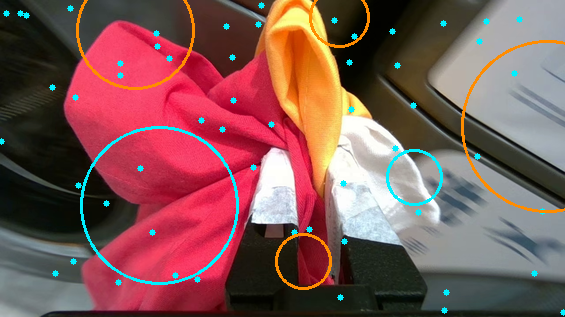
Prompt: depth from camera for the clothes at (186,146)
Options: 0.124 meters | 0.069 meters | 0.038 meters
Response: 0.124 meters

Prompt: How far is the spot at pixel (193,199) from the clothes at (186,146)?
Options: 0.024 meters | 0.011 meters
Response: 0.024 meters

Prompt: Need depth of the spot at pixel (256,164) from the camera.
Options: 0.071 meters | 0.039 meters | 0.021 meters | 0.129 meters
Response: 0.129 meters

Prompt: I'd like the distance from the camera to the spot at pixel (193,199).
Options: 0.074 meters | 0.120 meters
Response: 0.120 meters

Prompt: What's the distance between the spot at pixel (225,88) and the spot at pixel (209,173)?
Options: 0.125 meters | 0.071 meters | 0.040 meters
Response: 0.040 meters

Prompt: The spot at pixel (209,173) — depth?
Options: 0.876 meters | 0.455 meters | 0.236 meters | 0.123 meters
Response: 0.123 meters

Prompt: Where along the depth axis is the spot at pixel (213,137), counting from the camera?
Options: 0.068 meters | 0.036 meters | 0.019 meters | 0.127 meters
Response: 0.127 meters

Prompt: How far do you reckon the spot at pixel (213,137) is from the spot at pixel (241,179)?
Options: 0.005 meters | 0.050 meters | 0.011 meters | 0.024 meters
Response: 0.024 meters

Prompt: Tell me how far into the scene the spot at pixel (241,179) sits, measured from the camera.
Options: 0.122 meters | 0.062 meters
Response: 0.122 meters

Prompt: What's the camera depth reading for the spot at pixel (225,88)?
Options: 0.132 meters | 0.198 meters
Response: 0.132 meters

